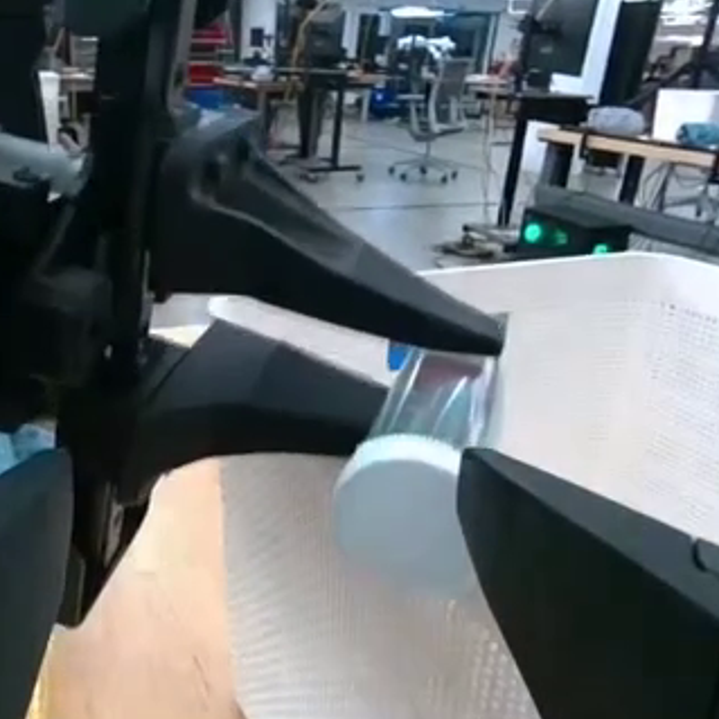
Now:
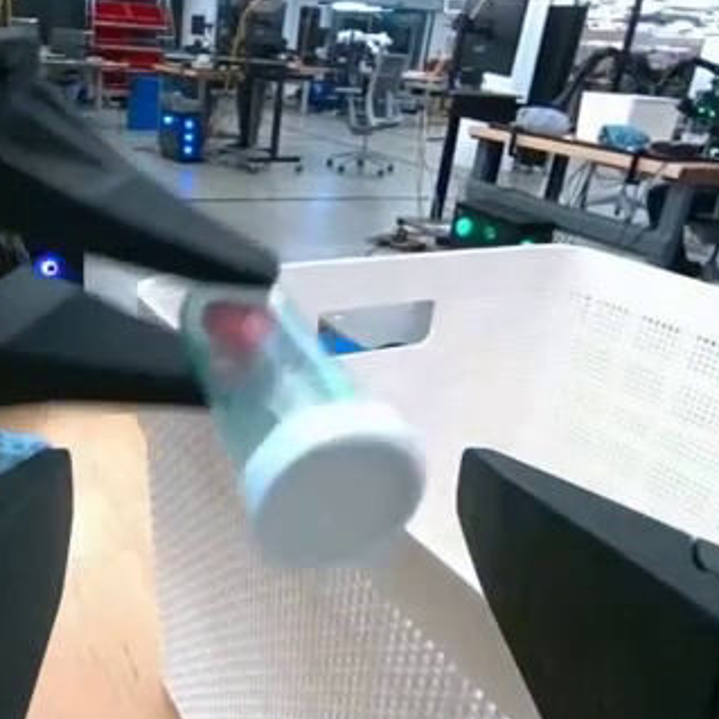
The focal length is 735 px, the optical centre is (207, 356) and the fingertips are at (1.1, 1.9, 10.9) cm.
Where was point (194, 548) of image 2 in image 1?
[268, 565]
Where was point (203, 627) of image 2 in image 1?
[278, 642]
